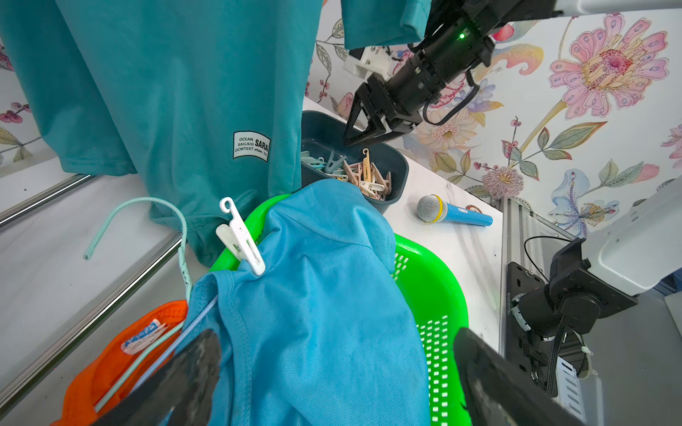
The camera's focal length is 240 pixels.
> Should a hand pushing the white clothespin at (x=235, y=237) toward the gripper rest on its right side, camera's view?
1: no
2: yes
1
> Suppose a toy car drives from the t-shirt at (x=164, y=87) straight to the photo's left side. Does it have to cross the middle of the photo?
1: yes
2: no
2
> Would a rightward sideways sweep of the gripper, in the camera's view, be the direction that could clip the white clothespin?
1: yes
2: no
2
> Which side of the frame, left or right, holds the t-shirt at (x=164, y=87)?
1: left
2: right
1
